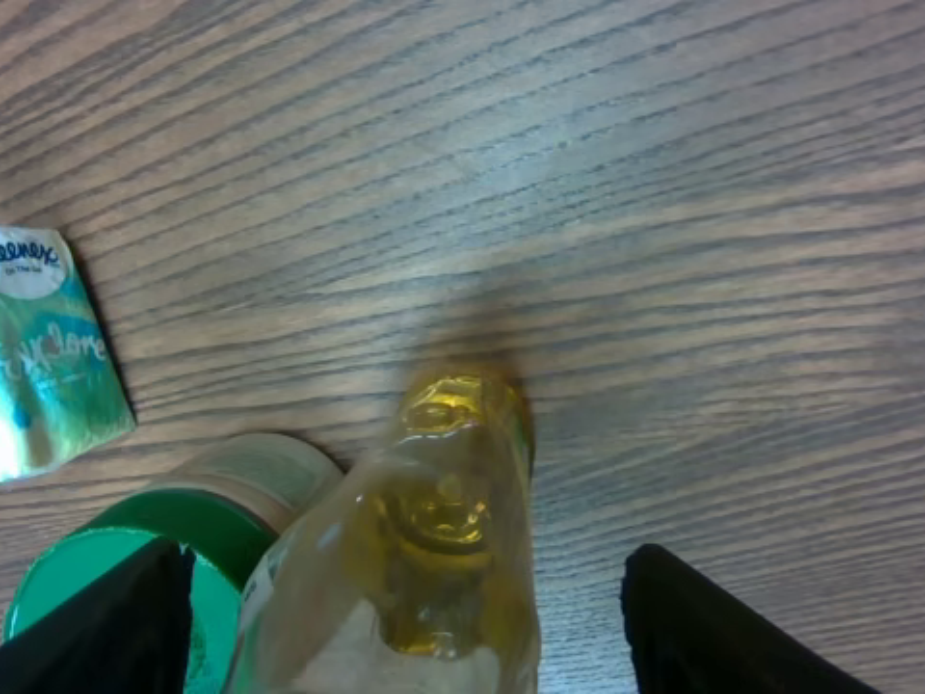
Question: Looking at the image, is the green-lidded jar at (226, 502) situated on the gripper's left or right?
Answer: I'm going with left.

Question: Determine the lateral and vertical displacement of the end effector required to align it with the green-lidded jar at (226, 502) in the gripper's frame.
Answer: Move 1.9 inches to the left and 1.0 inches down.

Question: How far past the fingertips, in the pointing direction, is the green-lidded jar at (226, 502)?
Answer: The green-lidded jar at (226, 502): 1.9 inches.

